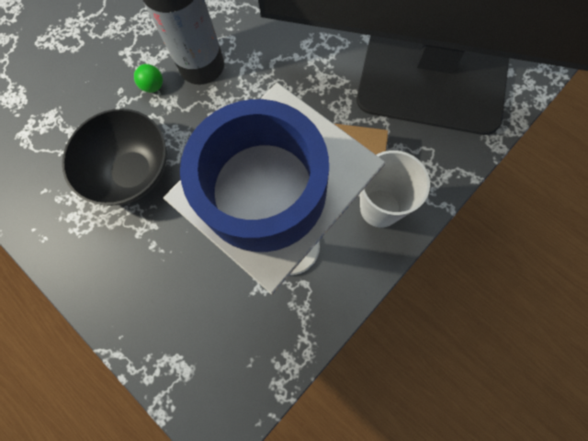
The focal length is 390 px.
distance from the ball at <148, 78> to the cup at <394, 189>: 40.7 centimeters
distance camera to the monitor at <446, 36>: 53.0 centimeters
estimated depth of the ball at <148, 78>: 60.0 centimeters
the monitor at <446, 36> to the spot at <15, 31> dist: 71.3 centimeters
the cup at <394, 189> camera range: 55.3 centimeters
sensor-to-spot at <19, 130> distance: 62.9 centimeters
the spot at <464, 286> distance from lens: 118.5 centimeters
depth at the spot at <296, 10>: 54.9 centimeters
